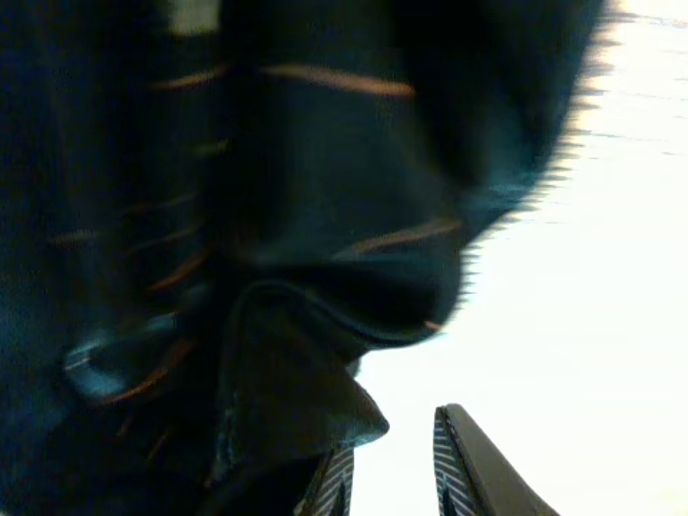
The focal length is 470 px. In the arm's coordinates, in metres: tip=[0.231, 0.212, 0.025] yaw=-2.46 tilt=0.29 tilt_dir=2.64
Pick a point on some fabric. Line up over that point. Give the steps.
Fabric: pixel (232, 165)
Where the gripper would land: (378, 312)
Error right in the picture: about -0.028 m
Error up in the picture: about 0.041 m
Picture right, in the arm's axes = (cos(yaw), sin(yaw)) = (cos(-2.46), sin(-2.46)) = (-0.777, -0.630)
Picture up, in the arm's axes = (-sin(yaw), cos(yaw)) = (0.630, -0.777)
Move = error right * picture right + error up * picture up = -0.028 * (-0.777, -0.630) + 0.041 * (0.630, -0.777) = (0.048, -0.014) m
Goal = tip + move = (0.231, 0.212) + (0.048, -0.014) = (0.279, 0.198) m
Length of the move = sqrt(0.048^2 + (-0.014)^2) = 0.050 m
Lined up before the move (within 0.02 m)? 0.050 >= 0.02, so no
